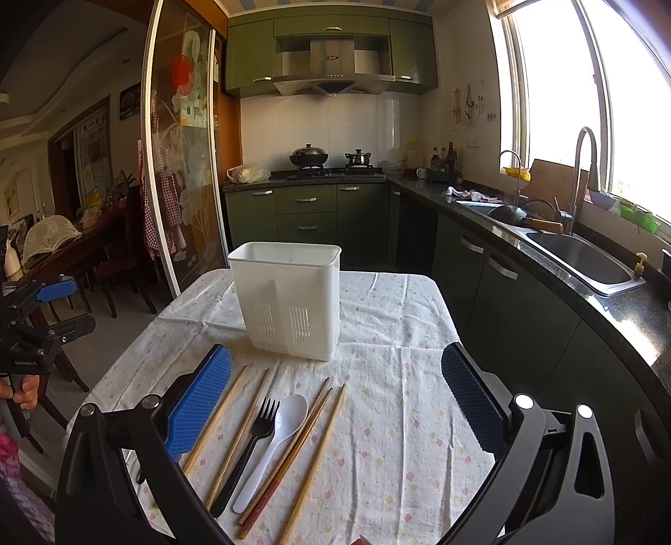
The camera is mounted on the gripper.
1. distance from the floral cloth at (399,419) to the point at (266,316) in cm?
22.2 centimeters.
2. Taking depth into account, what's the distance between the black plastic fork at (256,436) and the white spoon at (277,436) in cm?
2.5 centimeters.
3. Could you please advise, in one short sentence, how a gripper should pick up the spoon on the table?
Grip it gently across the middle of its handle and lift it straight up.
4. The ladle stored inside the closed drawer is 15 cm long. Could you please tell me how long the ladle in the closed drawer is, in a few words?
15 cm long
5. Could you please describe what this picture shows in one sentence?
A kitchen with green cabinets and a dark countertop is seen behind a cloth-covered table holding a white plastic container, chopsticks, a black fork and a white spoon, with gripper jaws in the foreground.
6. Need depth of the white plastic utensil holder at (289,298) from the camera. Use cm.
32.0 centimeters.
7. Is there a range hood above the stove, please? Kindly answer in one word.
Yes
